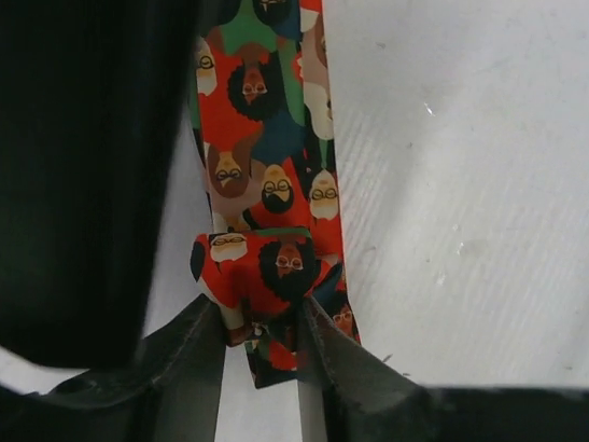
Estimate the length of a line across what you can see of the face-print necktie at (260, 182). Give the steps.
True size ~ 4.5 cm
Edge pixels: (206, 188), (336, 174)
Size in pixels = sqrt((336 - 206)**2 + (188 - 174)**2) = 131 px
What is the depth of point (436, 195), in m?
0.177
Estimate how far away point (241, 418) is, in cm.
19.0
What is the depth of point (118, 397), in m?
0.065
